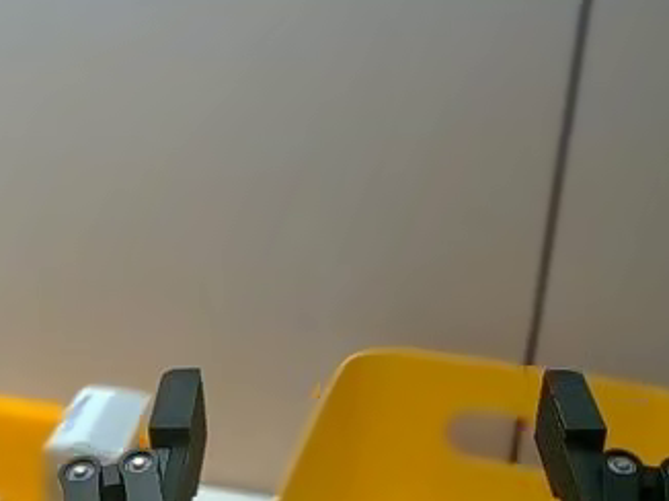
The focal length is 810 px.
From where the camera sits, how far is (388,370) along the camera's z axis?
459 mm

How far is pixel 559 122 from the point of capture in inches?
17.16

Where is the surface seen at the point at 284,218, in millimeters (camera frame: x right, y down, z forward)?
(-30, -19, 472)

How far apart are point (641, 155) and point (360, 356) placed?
187 mm

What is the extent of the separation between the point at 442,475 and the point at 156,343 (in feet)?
0.627

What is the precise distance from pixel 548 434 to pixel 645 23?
1.048 ft

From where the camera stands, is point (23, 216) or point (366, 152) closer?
point (366, 152)

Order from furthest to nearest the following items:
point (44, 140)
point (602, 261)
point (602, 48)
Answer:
point (44, 140), point (602, 261), point (602, 48)

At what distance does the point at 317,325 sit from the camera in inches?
19.15

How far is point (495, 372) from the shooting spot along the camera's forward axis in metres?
0.457

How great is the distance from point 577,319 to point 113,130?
291mm

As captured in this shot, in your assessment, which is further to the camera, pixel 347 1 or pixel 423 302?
pixel 423 302

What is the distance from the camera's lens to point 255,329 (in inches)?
19.41

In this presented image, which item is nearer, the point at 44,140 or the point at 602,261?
the point at 602,261

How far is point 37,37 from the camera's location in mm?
467

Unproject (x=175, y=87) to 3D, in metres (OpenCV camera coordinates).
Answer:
(-0.092, -0.094, 0.462)

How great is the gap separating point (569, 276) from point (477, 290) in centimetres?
5.2

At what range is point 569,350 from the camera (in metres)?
0.467

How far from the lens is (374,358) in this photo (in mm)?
455

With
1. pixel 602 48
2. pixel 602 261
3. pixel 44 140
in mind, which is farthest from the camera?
pixel 44 140

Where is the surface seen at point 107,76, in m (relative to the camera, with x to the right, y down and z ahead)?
(-0.132, -0.101, 0.466)

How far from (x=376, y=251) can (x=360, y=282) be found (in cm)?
2.1

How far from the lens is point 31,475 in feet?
1.479
